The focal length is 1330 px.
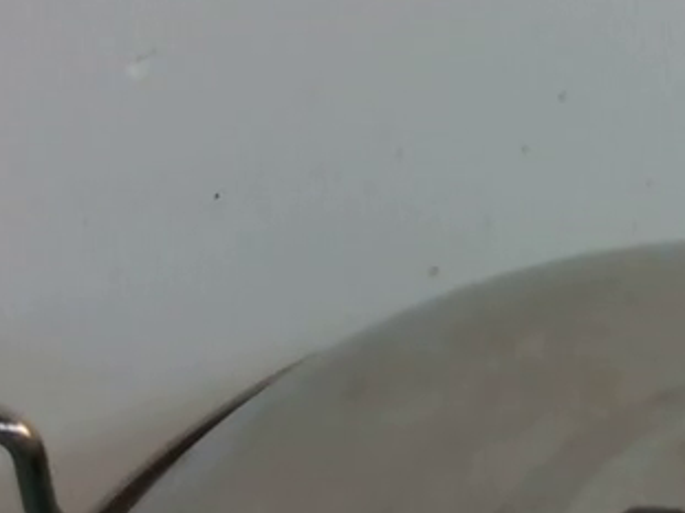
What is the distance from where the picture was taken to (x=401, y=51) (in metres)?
0.31

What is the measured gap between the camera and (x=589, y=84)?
1.125 feet

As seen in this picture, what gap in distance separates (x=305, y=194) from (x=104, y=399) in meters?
0.07

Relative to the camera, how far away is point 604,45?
0.34 m

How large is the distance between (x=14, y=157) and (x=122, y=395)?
73 millimetres

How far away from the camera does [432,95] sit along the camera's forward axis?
0.32 meters

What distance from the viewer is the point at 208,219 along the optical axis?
0.31m

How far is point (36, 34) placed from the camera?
0.865 ft

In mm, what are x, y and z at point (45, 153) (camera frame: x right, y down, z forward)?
(-60, -21, 279)

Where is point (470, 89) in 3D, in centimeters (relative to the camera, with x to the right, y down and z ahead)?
(3.1, -4.1, 32.4)

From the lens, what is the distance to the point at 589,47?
1.101 ft

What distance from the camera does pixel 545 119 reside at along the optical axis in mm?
342

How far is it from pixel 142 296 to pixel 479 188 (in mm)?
92

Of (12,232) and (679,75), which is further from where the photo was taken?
(679,75)

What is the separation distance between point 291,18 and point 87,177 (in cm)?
5.5

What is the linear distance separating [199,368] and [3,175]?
0.08m

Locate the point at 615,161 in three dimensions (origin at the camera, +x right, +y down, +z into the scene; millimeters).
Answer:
(76, -27, 365)

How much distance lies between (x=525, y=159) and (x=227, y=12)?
101 mm

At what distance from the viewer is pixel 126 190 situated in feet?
0.96
